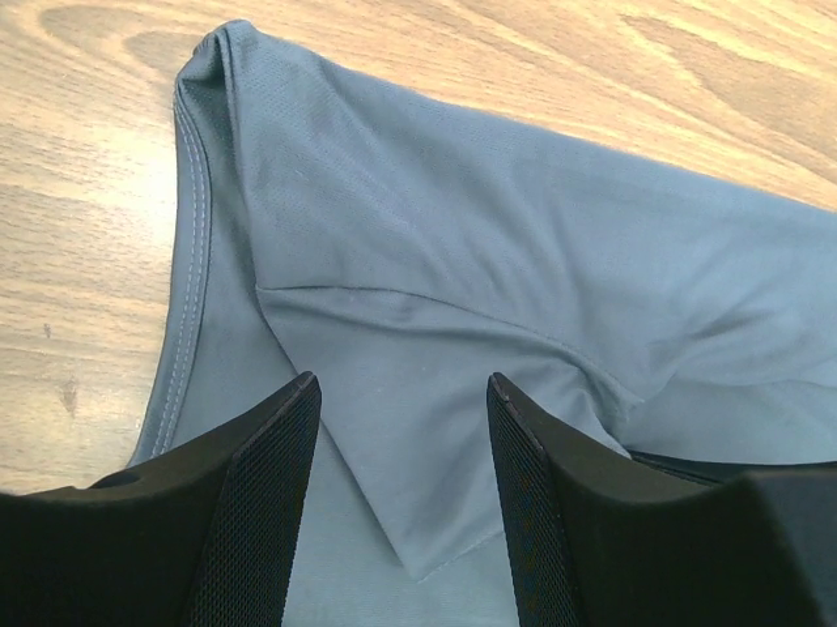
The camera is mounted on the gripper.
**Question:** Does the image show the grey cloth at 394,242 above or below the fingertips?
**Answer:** above

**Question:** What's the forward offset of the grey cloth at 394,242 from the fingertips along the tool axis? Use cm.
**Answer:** roughly 7.9 centimeters

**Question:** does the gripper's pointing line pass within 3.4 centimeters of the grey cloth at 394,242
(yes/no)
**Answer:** yes

